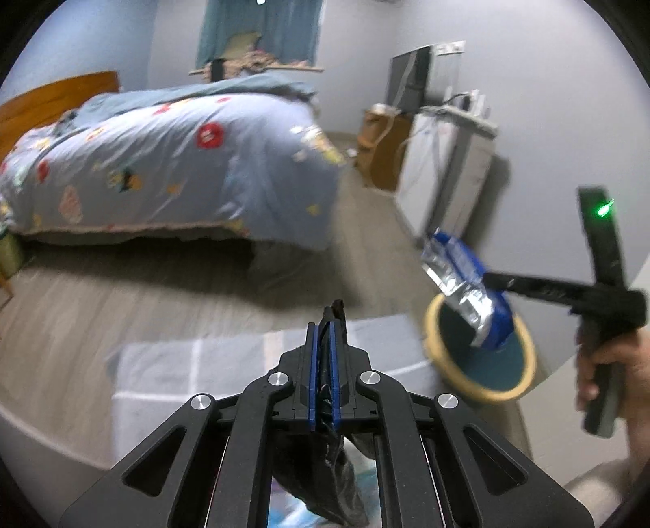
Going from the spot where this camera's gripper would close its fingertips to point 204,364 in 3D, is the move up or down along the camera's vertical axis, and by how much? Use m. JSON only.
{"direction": "down", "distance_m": 0.108}

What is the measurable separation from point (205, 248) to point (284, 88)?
63.2cm

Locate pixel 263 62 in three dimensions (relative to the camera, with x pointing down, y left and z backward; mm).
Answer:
(-2425, 737, -2138)

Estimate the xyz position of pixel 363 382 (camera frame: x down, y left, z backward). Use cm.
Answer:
(3.7, -1.2, -7.5)

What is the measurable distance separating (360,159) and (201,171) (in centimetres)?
135.8

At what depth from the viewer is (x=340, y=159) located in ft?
1.95

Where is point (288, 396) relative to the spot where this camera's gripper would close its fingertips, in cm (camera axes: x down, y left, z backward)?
(0.7, 1.2, 5.6)

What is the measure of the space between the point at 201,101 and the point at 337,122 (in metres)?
2.59

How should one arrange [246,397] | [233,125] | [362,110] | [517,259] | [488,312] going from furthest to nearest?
[362,110] → [517,259] → [233,125] → [488,312] → [246,397]

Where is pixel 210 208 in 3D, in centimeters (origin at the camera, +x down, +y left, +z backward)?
(-15.9, 30.7, -60.6)

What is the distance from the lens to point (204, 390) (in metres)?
0.29

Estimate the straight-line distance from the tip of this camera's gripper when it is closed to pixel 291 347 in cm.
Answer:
26.2

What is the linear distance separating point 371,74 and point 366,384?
3268 millimetres

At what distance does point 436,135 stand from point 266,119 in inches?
26.87

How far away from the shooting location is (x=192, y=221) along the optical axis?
2.039 feet

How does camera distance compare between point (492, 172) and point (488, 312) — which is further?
point (492, 172)

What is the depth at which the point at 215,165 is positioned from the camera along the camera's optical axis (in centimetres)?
55.2

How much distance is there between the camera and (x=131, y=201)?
22.44 inches

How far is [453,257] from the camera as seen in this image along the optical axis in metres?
0.25

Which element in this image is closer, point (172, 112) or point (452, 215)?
point (172, 112)

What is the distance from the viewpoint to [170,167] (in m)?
0.54

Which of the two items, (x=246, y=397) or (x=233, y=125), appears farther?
(x=233, y=125)

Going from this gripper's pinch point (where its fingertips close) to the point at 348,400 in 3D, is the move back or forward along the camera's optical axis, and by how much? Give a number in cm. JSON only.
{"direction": "back", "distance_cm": 5.9}

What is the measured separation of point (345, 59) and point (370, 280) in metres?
2.81

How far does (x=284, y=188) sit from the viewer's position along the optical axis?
58.2 centimetres

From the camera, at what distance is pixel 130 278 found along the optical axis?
0.69 metres

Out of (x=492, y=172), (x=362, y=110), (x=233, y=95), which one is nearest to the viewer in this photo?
(x=233, y=95)
